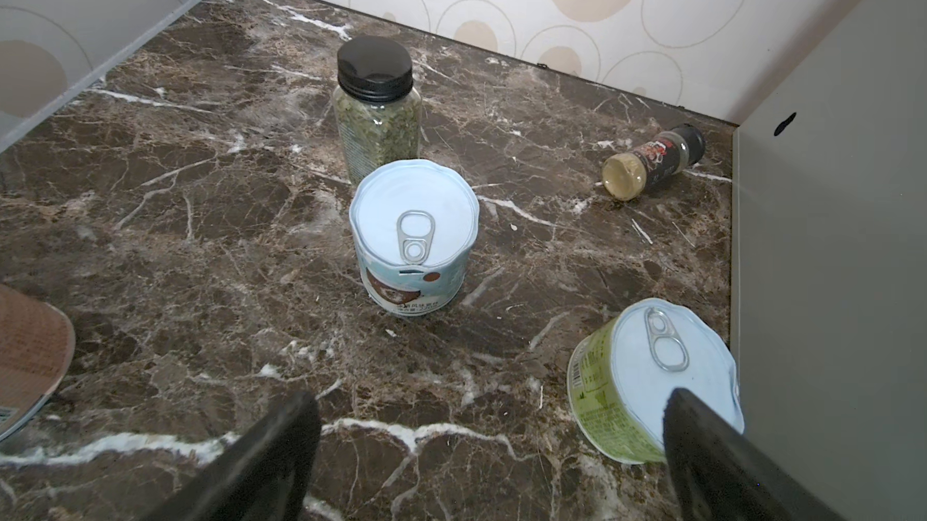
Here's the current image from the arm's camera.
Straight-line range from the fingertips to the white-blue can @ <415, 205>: 5.2 inches.
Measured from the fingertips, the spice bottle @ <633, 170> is 10.1 inches away.
